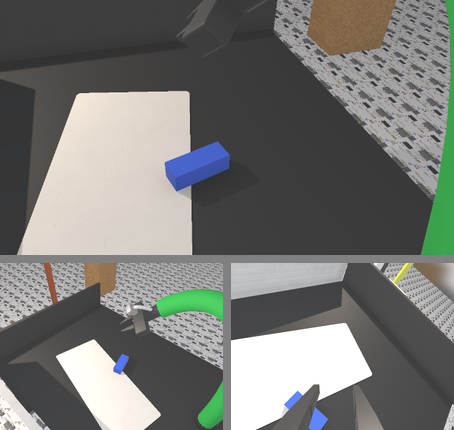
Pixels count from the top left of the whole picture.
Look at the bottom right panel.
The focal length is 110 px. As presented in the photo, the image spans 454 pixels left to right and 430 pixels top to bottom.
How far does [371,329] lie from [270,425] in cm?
53.6

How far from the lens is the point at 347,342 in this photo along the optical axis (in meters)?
0.495

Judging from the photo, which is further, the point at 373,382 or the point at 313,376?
the point at 373,382

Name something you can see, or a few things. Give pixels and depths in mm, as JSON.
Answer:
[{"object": "block", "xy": [316, 415], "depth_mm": 304}]

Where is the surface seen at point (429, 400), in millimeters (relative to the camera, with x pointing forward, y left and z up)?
(494, -383, -238)

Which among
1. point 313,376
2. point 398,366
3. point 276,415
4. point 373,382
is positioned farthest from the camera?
point 398,366

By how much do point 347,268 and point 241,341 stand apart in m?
0.624

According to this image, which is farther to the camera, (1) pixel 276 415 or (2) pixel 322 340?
(2) pixel 322 340

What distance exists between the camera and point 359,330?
21.91 inches

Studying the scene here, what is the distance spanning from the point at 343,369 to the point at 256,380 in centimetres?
27.2

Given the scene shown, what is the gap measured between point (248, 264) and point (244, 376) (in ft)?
1.238

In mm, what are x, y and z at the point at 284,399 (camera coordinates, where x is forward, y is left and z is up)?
(330, 165, -153)

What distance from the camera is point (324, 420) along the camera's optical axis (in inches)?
11.95

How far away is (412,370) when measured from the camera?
0.546 metres

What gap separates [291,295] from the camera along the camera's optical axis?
0.522 meters

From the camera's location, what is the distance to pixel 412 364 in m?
0.565

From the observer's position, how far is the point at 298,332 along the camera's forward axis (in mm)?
443

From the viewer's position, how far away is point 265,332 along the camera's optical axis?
406 millimetres
